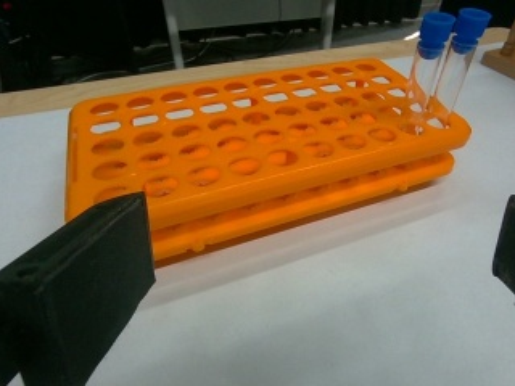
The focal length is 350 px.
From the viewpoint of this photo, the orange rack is eight inches away.
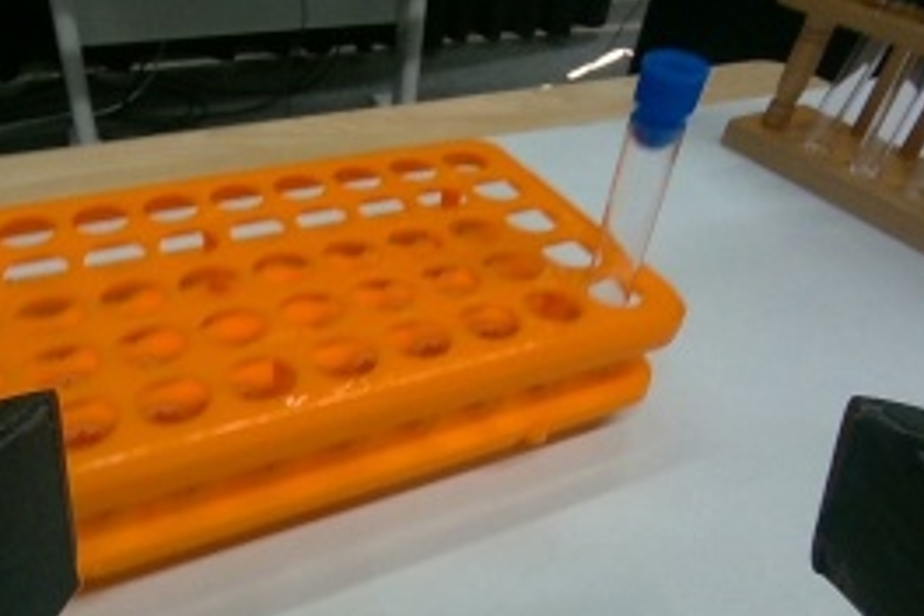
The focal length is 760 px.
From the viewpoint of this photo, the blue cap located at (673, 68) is seven inches away.
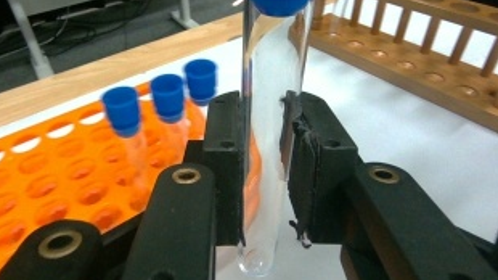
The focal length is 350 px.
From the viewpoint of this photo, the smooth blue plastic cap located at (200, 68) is seven inches away.
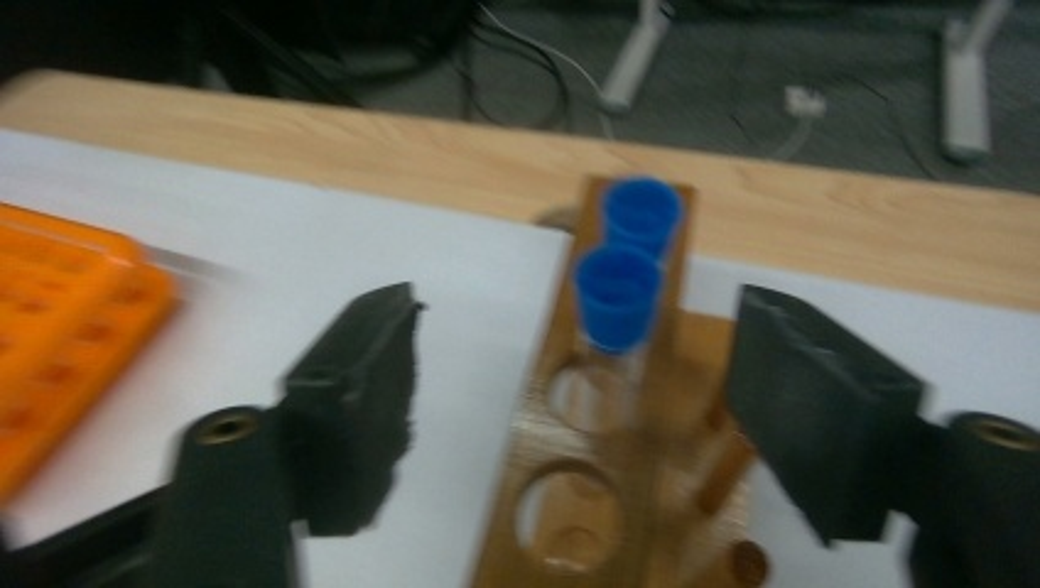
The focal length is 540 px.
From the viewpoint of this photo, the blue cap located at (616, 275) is four inches away.
